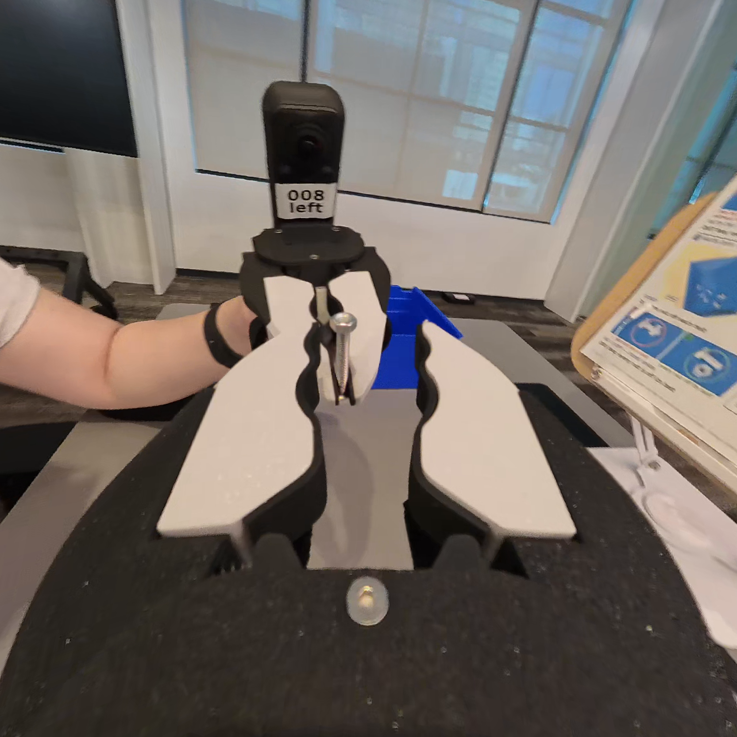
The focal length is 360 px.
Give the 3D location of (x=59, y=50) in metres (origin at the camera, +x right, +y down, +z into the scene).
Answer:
(-0.972, -1.004, 1.082)

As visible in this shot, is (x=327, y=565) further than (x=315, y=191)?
Yes

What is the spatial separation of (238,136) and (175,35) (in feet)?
1.873

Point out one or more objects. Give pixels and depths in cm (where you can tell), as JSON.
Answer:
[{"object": "instruction board", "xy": [704, 318], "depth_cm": 33.8}, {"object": "bolt", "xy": [341, 355], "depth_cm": 15.4}, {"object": "white stand", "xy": [681, 548]}]

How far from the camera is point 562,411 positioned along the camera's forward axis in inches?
22.95

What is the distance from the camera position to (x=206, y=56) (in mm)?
2136

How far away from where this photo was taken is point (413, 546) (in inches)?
13.59

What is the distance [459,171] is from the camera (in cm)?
281.7

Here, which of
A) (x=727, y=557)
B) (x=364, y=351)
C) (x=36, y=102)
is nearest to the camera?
(x=364, y=351)

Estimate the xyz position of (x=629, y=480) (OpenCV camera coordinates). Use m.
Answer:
(0.334, 0.142, 0.461)

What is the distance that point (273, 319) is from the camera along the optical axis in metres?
0.185

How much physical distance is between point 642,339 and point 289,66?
281.2 cm

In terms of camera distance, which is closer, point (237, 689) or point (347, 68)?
point (237, 689)

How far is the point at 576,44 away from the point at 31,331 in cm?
367.5

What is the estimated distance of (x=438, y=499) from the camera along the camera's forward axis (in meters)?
0.069

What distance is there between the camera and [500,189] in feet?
9.701

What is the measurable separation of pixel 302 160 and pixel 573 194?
362.9cm

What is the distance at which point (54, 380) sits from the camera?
1.172ft
